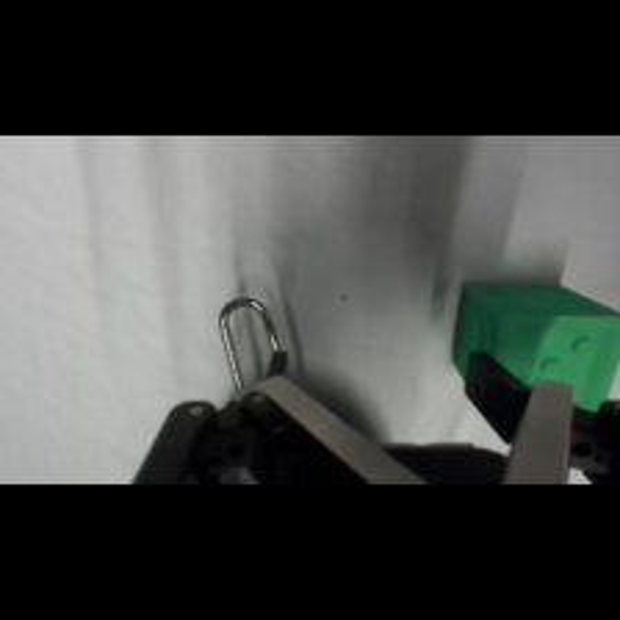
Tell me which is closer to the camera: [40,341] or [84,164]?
[84,164]

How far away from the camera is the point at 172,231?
203 millimetres

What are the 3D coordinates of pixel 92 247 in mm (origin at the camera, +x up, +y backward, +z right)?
(42, -211, -137)

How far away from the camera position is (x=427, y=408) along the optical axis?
0.22m

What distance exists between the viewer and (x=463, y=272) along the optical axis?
194 mm

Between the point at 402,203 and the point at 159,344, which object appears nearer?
the point at 402,203

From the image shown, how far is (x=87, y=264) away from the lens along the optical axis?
0.21 m

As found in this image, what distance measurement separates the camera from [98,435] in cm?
25.7

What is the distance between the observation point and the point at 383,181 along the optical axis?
18.3cm

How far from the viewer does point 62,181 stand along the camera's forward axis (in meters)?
0.20

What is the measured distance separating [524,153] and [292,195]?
12.3 centimetres

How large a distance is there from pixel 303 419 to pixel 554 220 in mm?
180

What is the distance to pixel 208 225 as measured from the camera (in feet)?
0.66

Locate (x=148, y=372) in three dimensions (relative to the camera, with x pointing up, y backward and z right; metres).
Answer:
(-0.041, -0.235, -0.115)

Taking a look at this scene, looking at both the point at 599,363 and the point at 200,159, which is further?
the point at 200,159

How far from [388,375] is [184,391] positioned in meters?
0.14

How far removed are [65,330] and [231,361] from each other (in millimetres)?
120

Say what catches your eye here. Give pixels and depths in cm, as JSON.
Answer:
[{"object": "green block", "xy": [543, 339], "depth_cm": 15.4}]
